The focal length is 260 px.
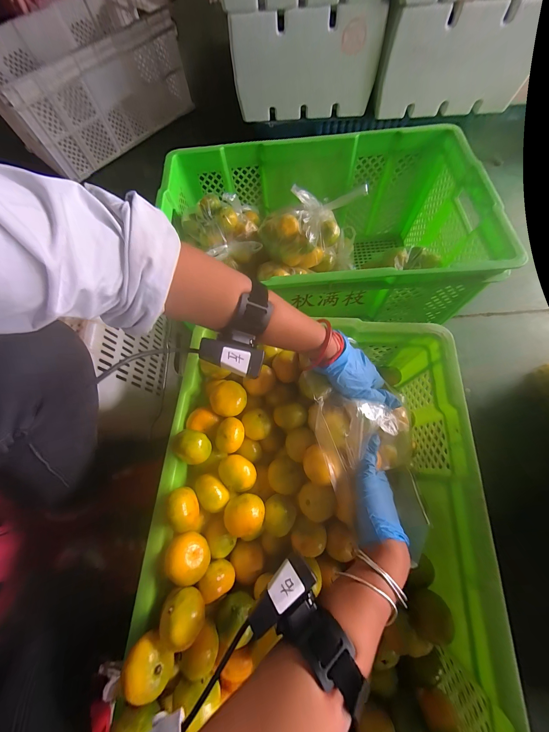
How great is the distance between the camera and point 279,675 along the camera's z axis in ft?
0.65

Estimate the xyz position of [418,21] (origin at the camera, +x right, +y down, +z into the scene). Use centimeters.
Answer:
(34.4, -82.1, 61.8)

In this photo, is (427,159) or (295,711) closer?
(295,711)

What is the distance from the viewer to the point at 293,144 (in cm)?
57.3

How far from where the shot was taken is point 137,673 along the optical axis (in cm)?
24.7

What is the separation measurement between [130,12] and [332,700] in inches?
69.89

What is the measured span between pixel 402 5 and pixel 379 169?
0.35 metres

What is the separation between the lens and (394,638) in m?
0.33

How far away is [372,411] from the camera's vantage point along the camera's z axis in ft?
1.04

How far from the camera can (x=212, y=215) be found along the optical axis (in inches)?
22.13

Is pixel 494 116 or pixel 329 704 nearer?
pixel 329 704

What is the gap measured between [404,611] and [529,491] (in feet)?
1.66

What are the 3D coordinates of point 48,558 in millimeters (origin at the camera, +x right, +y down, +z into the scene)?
(-406, 346, 467)

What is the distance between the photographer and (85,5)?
2.960ft

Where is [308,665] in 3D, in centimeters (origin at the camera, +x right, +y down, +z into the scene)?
(2.6, 23.0, 19.8)

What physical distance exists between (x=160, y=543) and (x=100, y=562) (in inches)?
10.30

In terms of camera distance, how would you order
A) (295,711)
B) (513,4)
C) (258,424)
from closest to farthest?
(295,711), (258,424), (513,4)

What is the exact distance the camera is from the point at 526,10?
0.60 m

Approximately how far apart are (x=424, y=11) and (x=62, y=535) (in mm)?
1369

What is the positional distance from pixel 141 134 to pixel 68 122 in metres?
0.25

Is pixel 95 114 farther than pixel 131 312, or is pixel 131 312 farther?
pixel 95 114

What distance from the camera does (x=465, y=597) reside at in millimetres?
310

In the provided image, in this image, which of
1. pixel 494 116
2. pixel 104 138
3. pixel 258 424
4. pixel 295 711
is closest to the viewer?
pixel 295 711
